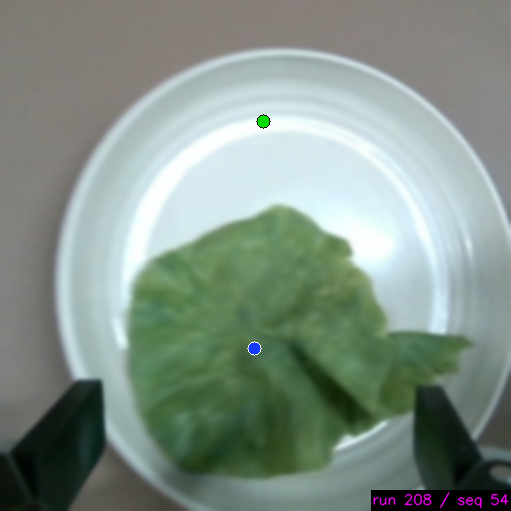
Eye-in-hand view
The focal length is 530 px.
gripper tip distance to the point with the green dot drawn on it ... 5.1 in
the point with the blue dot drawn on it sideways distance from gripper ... left 0.2 in
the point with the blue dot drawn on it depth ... 8.5 in
